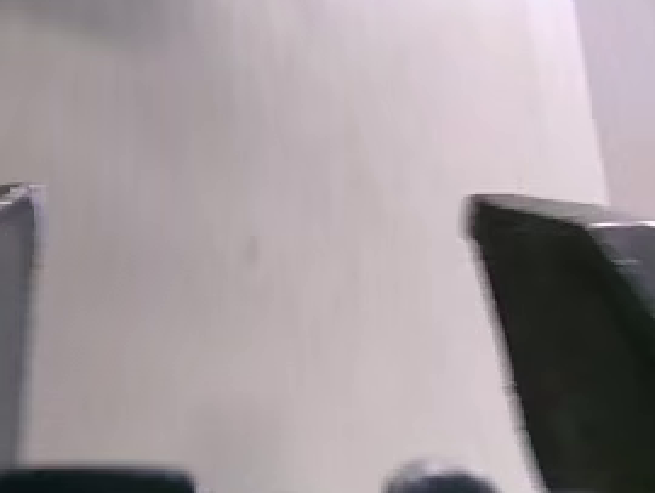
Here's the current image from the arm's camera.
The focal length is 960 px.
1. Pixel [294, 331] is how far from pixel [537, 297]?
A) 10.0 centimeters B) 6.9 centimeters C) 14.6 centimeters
A
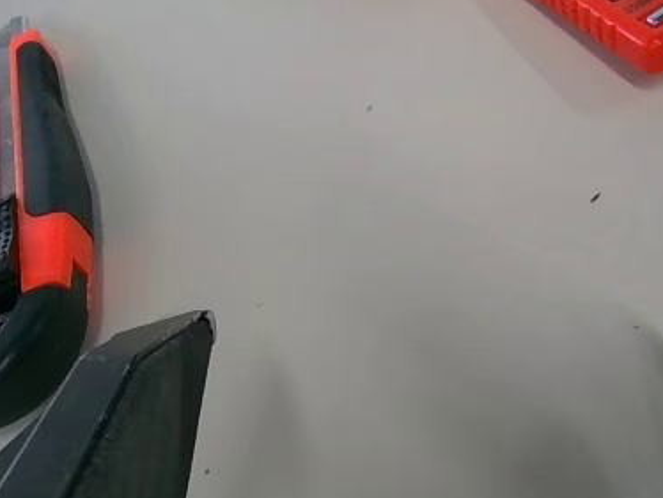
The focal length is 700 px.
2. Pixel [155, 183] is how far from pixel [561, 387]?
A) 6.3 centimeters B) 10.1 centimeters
B
